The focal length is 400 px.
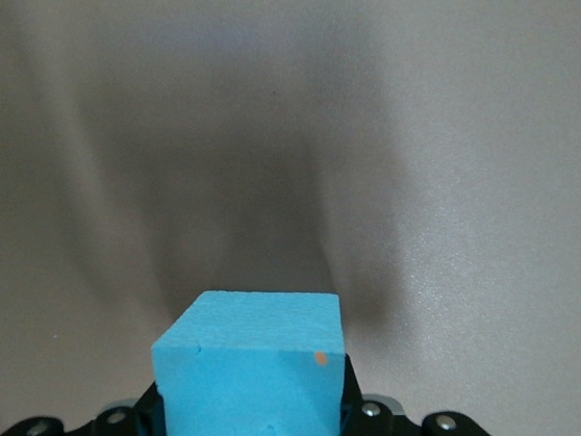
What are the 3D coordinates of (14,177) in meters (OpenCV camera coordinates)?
(-0.125, -0.018, 0.180)

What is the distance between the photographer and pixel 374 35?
0.512 feet

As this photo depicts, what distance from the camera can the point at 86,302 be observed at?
18.2cm

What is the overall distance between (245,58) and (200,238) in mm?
77

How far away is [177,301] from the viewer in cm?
17.7

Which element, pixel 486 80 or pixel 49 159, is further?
pixel 49 159

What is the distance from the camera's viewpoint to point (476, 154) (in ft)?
0.513

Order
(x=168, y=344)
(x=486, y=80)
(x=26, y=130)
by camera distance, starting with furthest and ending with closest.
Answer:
(x=26, y=130) → (x=486, y=80) → (x=168, y=344)

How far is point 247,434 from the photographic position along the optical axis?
12.2 cm

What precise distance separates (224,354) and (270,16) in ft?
0.419

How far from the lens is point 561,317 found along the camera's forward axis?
0.522 ft

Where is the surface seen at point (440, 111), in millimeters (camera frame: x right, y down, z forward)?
(58, -41, 156)

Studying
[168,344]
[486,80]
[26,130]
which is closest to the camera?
[168,344]

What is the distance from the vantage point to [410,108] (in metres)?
0.157

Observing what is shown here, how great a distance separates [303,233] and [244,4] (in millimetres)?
95

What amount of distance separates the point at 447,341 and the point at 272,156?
0.105 meters

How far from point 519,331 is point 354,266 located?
0.071 metres

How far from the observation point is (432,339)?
0.545ft

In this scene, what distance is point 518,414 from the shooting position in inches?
6.50

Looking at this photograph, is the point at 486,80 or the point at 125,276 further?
the point at 125,276

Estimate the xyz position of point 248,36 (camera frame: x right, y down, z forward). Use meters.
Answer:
(-0.017, -0.072, 0.161)

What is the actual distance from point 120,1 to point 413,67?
0.401 ft

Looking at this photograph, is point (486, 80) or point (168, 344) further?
point (486, 80)
